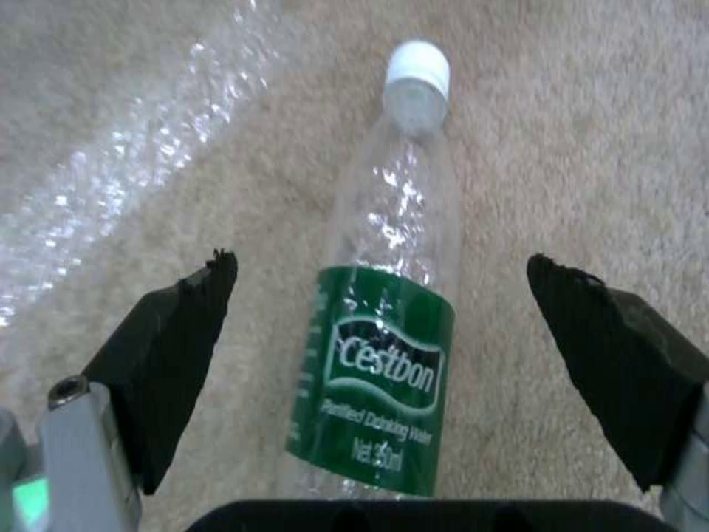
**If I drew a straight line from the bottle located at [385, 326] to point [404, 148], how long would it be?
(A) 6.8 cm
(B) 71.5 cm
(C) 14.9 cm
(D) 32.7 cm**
(A)

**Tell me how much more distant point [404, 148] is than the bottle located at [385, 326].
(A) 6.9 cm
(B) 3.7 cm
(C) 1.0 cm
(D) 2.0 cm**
(B)

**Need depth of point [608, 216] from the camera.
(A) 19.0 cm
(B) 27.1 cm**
(A)

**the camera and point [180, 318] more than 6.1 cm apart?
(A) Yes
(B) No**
(A)

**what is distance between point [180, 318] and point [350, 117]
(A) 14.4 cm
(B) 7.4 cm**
(A)

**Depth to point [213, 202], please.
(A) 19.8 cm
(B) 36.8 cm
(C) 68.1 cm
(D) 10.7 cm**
(A)

